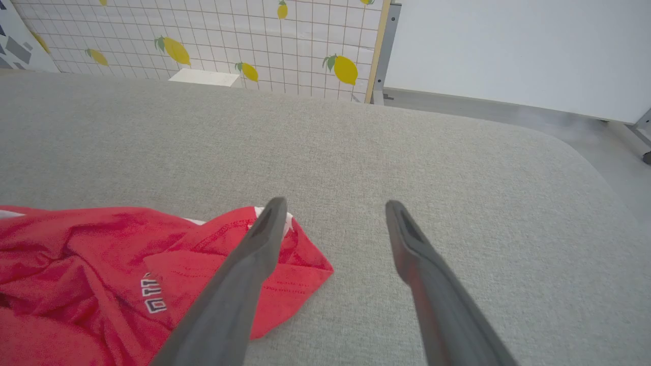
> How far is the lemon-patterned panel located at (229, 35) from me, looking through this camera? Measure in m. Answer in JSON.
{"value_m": 0.781}
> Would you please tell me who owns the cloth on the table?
Sorry, the photo can't show that.
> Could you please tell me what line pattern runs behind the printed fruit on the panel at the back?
A grid of thin dark lines runs behind the printed fruit.
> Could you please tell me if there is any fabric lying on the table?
Yes, there is fabric lying on the table.
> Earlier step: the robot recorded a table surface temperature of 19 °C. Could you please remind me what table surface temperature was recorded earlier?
The table surface temperature recorded earlier was 19 °C.
